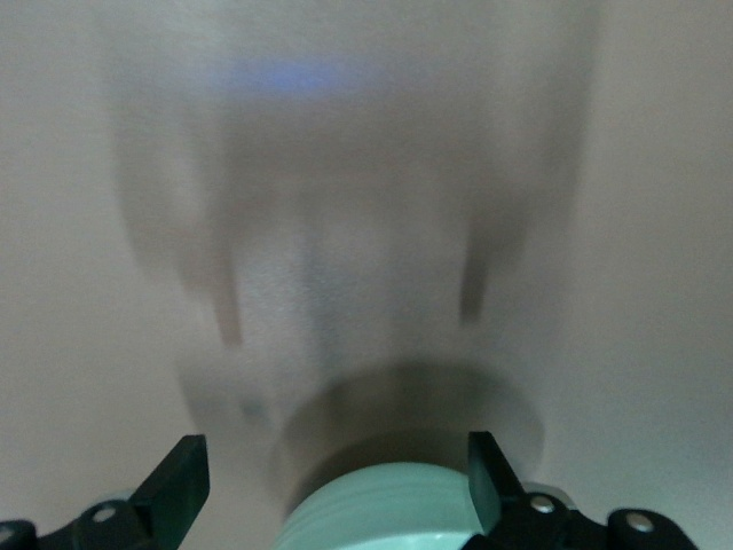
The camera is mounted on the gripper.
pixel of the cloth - Not found
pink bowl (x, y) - No pink bowl visible
the green bowl distance to camera - 6.6 in
